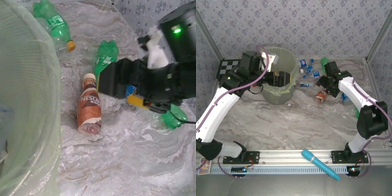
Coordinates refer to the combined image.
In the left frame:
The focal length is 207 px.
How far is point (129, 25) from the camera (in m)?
0.798
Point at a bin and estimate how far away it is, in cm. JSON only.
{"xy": [1, 42], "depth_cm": 24.4}
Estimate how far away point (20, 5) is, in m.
0.212
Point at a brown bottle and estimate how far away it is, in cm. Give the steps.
Pixel: (90, 110)
Edges: (78, 102), (100, 104)
Size in the image = √((100 − 78)² + (104 − 102)²) = 22 px
True size ≈ 5.3 cm
Depth = focal length × true size ÷ size in the image = 207 × 5.3 ÷ 22 = 49.9 cm
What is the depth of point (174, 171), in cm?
56.8
